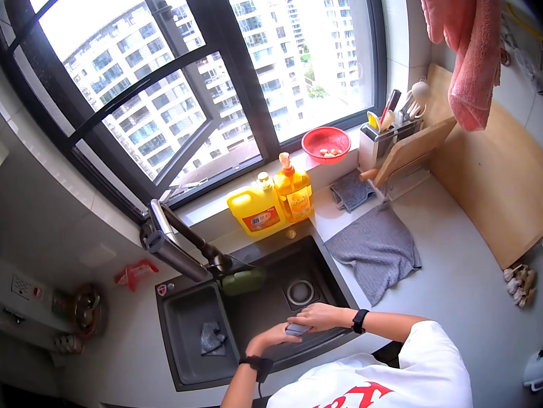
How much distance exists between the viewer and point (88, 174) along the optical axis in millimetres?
519

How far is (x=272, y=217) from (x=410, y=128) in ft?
1.995

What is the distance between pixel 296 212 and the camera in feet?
2.370

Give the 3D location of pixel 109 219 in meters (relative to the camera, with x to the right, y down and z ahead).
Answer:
(-0.531, 0.049, 0.575)

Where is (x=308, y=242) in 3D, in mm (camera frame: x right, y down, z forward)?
(142, 146, 816)

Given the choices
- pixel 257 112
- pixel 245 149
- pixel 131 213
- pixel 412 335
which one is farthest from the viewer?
pixel 245 149

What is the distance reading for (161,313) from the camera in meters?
0.681

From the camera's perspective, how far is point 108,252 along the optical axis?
0.644 m

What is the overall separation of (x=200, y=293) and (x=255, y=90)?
0.701 metres

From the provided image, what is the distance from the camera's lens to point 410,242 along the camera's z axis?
0.607 meters

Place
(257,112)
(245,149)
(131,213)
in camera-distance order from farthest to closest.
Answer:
(245,149)
(131,213)
(257,112)

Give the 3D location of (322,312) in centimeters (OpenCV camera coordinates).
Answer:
(12.8, 26.3, 47.9)

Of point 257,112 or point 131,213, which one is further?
point 131,213

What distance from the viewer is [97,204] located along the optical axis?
0.535 m

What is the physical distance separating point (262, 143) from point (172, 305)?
0.689 m

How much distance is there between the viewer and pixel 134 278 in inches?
29.34

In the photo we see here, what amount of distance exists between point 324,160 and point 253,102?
300 mm

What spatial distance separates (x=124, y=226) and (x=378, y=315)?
81.8cm

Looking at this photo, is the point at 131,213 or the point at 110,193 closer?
the point at 110,193

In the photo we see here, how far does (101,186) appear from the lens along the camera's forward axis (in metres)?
0.569

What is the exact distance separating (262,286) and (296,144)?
538 mm

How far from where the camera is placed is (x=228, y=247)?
0.753 metres
